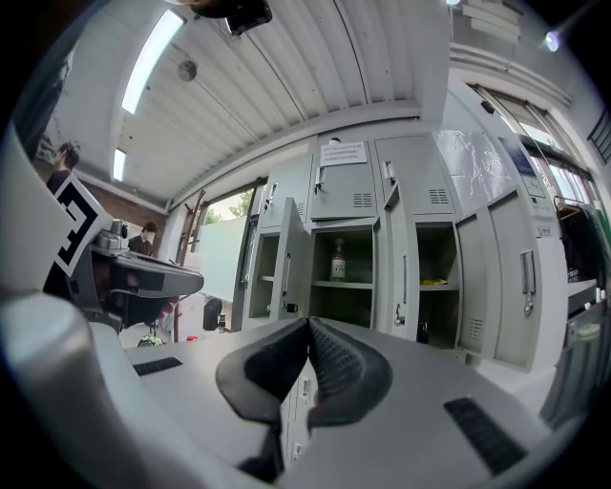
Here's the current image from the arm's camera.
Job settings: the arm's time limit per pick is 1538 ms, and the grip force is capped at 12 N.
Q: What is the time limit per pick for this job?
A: 1538 ms.
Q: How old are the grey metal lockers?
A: I can't tell the age of the lockers from a photo.
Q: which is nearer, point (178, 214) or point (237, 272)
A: Point (237, 272)
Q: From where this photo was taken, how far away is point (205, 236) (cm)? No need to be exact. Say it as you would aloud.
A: Two hundred forty-eight centimetres
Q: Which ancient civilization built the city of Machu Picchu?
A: The Inca built Machu Picchu in the 15th century.
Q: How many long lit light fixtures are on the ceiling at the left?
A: Two lights.
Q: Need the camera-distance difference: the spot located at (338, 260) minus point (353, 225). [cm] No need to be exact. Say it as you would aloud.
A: Ten centimetres
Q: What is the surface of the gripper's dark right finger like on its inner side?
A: It has a textured pattern of small raised bumps.
